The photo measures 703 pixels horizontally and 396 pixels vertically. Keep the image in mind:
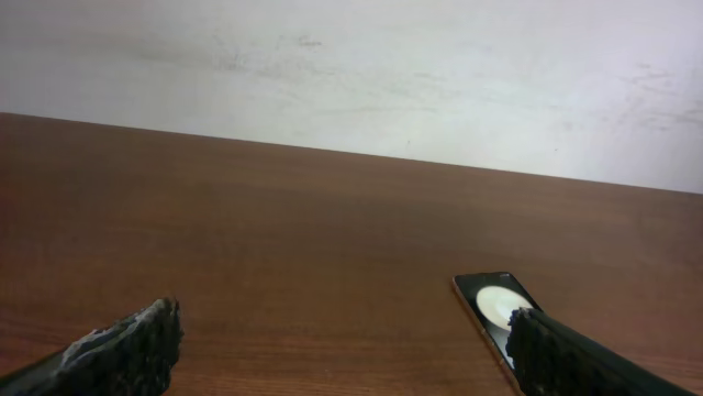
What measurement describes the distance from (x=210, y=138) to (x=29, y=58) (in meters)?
0.283

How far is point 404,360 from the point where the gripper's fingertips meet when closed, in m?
0.217

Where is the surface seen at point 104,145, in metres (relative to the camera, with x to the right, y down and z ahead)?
(-0.373, -0.080, 0.532)

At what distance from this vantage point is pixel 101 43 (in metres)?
0.529

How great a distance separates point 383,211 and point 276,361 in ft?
0.821

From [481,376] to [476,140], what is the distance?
434 millimetres

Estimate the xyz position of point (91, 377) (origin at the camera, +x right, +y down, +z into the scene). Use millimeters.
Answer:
(-48, 33, 65)

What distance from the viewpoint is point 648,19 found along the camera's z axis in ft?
1.734

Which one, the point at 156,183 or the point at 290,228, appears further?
the point at 156,183

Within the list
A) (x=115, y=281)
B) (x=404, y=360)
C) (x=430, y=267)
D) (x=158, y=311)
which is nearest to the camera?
(x=158, y=311)

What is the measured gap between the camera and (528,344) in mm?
91

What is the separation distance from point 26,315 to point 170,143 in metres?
0.344

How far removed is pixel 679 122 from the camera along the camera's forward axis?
61.0 cm

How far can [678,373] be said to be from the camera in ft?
1.018

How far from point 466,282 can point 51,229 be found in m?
0.429

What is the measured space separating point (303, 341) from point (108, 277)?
0.187 metres

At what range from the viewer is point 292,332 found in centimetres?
29.4

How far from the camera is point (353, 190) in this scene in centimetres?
51.3

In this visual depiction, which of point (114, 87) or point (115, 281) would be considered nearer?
point (115, 281)

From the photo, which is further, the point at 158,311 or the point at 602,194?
the point at 602,194

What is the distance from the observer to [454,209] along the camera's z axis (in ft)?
1.656

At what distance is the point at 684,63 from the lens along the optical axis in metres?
0.561

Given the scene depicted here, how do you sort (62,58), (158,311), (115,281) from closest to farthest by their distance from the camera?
(158,311), (115,281), (62,58)

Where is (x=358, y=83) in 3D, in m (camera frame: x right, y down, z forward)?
(0.010, -0.186, 0.572)

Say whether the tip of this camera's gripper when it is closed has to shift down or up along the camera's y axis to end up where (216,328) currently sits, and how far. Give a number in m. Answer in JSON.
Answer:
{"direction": "down", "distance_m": 0.071}

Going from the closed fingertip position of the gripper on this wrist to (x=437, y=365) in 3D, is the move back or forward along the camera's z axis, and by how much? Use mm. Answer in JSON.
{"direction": "forward", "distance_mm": 190}

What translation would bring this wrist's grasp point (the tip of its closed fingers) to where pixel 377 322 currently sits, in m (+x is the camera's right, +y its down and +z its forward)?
(0.023, 0.075, 0.219)
